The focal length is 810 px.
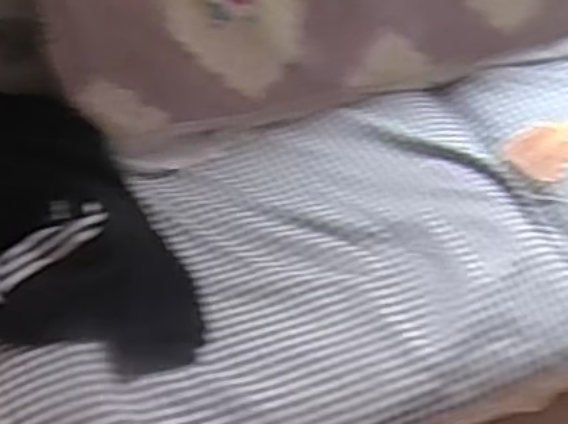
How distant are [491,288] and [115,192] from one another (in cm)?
64.7

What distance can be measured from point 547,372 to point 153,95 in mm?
840

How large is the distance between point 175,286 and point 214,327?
0.09 meters

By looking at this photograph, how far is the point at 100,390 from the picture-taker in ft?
3.91

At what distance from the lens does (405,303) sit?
136.3 cm

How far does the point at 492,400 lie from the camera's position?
52.48 inches

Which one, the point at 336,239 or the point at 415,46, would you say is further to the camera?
the point at 415,46

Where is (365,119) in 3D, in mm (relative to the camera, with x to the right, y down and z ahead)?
(165, -188, 1645)

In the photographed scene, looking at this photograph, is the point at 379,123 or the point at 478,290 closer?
the point at 478,290

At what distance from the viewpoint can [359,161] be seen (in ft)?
5.12

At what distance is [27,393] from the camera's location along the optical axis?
114.4 centimetres

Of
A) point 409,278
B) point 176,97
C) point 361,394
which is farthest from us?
point 176,97

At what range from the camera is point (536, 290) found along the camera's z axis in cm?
140.6

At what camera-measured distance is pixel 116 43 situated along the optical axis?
146.3 cm

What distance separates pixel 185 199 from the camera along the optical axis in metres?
1.47

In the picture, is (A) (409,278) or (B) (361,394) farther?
(A) (409,278)

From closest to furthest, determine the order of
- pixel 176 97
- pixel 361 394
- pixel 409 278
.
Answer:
pixel 361 394 < pixel 409 278 < pixel 176 97

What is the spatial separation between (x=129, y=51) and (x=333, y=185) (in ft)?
1.49

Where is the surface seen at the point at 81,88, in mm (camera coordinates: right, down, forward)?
(-376, -230, 1476)

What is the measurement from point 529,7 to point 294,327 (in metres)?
0.90

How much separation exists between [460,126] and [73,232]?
843 millimetres

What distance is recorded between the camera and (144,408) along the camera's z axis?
1.19 meters

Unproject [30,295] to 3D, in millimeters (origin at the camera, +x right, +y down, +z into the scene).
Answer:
(-384, 126, 1207)
